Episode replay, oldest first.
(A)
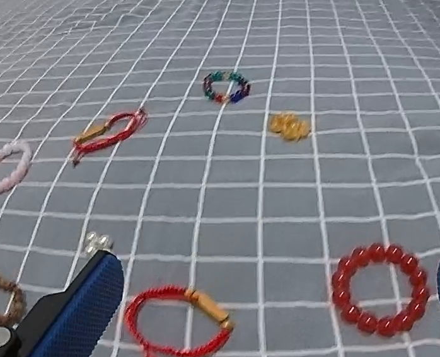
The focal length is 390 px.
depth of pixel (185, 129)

~15.8 inches.

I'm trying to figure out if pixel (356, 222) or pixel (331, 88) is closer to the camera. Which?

Pixel (356, 222).

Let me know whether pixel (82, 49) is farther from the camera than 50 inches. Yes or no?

No.

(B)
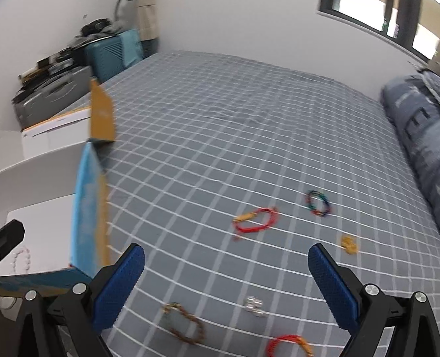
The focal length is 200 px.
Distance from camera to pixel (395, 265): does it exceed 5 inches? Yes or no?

Yes.

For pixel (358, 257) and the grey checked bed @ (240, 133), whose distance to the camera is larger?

The grey checked bed @ (240, 133).

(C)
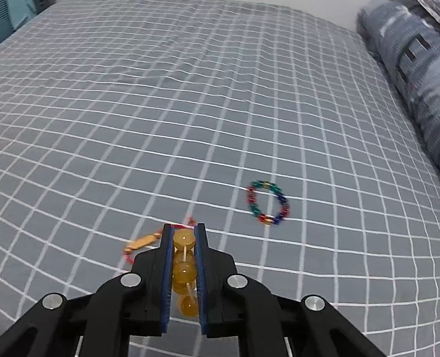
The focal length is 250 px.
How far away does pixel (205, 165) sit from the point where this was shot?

~14.2 inches.

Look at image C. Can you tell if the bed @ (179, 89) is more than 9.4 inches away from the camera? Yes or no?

Yes.

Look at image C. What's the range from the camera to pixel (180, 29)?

~27.0 inches.

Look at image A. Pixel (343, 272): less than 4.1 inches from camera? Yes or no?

No.

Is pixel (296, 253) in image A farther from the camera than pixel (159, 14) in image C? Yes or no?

No.

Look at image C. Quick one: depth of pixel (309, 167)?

~15.3 inches.

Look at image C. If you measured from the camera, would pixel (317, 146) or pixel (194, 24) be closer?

Pixel (317, 146).

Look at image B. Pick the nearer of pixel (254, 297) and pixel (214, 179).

Pixel (254, 297).

